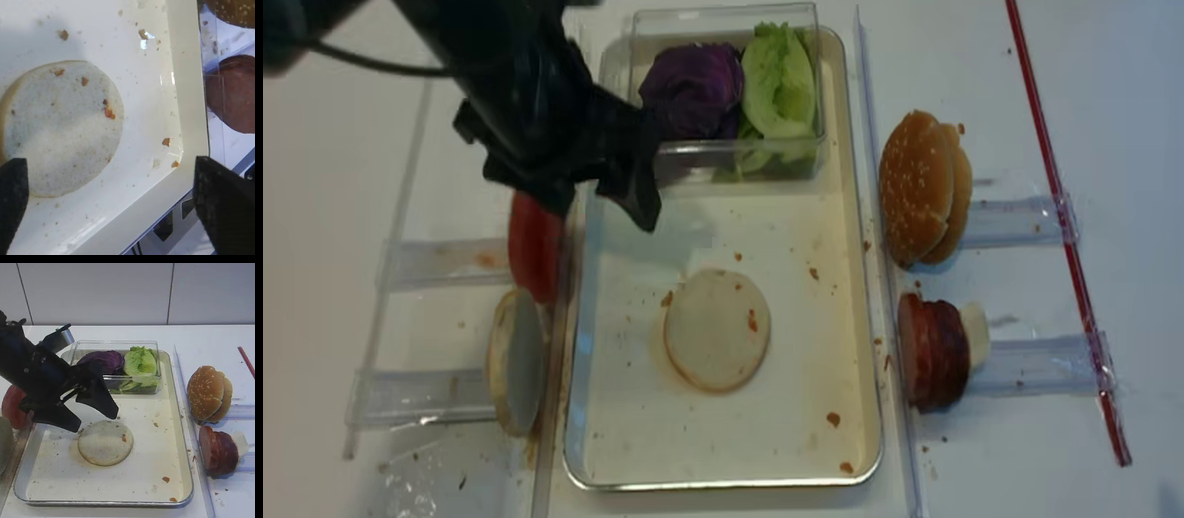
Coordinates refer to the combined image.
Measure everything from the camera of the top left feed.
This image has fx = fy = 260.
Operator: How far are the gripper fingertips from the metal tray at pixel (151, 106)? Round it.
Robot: Roughly 12 centimeters.
